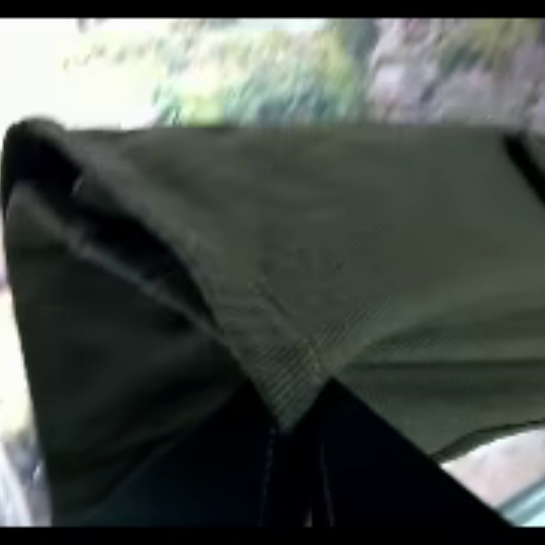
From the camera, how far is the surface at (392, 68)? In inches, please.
18.4 inches
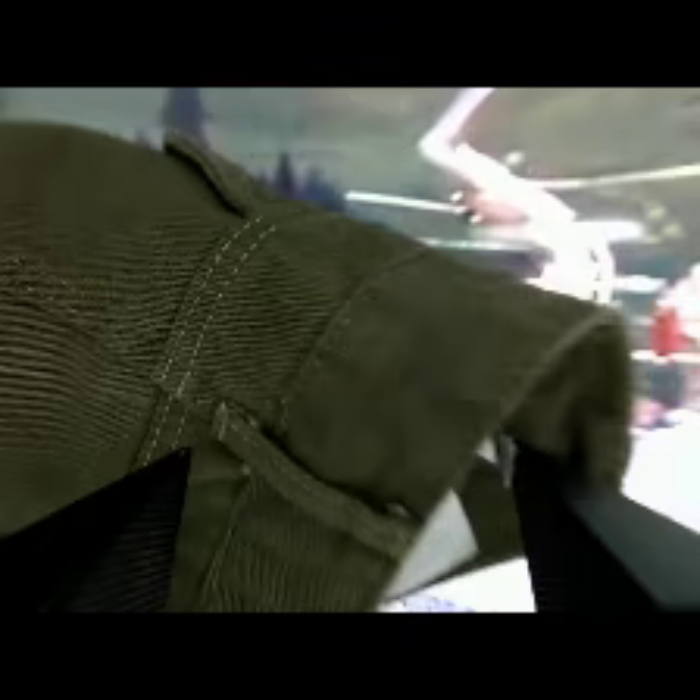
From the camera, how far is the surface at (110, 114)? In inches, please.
10.1 inches
